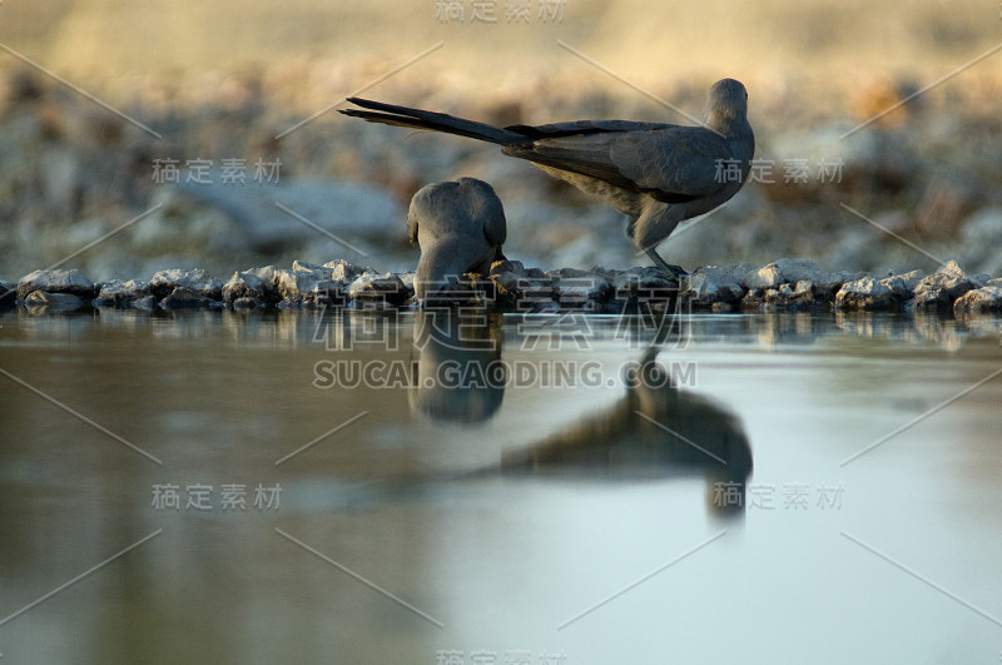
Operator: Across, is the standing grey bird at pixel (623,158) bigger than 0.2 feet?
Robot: yes
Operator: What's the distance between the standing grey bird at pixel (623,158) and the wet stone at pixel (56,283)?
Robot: 2.1 feet
